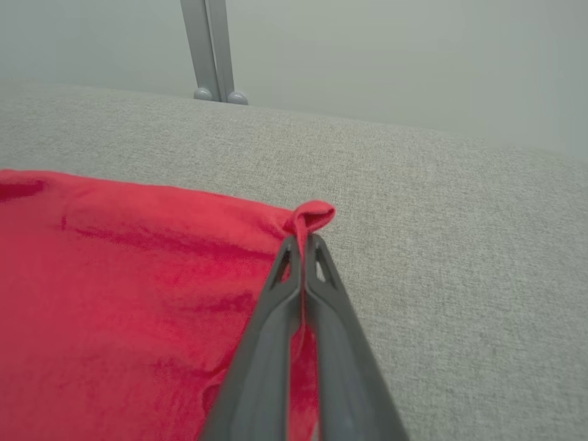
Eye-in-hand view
Judging from the image, how far is the spot at column 508, row 269 from the spot at column 505, row 131? [cm] A rough figure will do. Digits only. 49
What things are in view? Red cloth, gripper jaws, grey surface, metal posts
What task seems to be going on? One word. Folding
How far does the camera sit from the garment located at column 83, row 293? [cm] A rough figure will do. Digits only. 14
What's the camera's distance to the spot at column 505, row 131? [cm] A rough figure will do. Digits only. 54
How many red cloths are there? Just one
